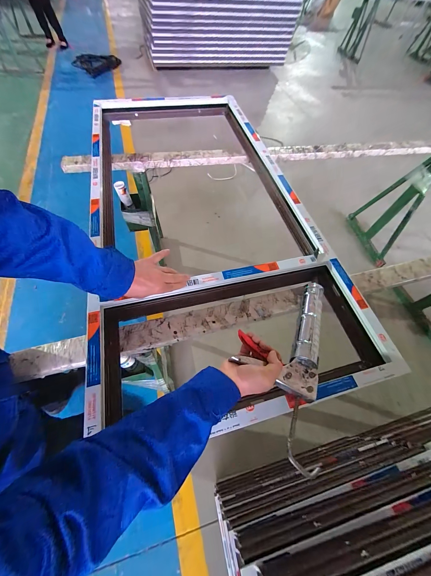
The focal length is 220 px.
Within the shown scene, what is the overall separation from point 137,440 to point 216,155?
3.392 ft

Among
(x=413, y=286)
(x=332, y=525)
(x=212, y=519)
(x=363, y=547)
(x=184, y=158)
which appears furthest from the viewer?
(x=413, y=286)

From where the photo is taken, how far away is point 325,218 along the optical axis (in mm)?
2027

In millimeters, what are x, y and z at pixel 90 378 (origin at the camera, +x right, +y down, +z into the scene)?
(-245, 174, 440)

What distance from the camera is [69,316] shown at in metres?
1.486

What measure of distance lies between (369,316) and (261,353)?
32.0 cm

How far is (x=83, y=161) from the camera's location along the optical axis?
2.869 feet

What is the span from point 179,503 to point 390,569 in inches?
36.91

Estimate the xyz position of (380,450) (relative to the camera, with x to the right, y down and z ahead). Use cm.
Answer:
(59.4, 57.8, 82.5)

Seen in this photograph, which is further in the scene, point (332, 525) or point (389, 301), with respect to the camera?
point (389, 301)

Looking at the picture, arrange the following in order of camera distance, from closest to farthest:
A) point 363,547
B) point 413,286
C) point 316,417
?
1. point 363,547
2. point 316,417
3. point 413,286

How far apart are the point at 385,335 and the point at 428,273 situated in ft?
1.281

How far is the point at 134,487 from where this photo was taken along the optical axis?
0.922 ft

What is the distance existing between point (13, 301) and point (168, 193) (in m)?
1.411

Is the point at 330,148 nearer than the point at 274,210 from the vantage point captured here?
Yes

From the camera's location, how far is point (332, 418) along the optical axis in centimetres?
126.2

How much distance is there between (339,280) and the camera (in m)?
0.612

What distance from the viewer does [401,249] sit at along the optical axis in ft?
6.331

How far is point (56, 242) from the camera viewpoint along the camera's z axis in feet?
1.119

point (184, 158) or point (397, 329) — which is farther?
point (397, 329)

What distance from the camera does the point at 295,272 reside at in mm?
637

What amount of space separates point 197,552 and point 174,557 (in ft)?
1.326

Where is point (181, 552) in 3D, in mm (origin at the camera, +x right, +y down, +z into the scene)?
(-144, 1096, 970)
